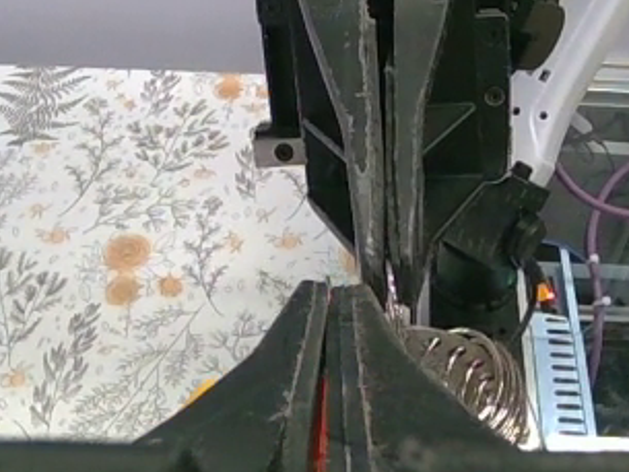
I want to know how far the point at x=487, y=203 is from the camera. Roughly 0.534 m.
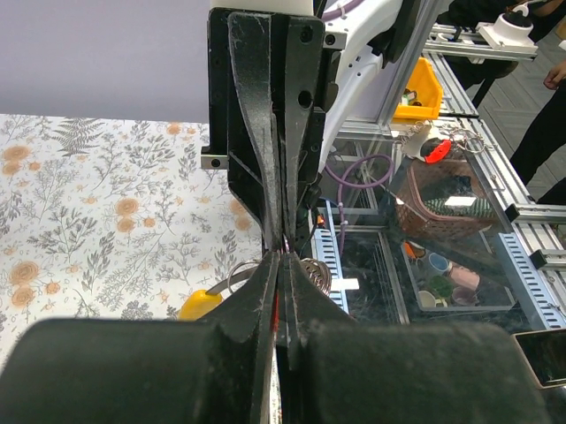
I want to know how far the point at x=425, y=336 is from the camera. Roughly 0.033 m.
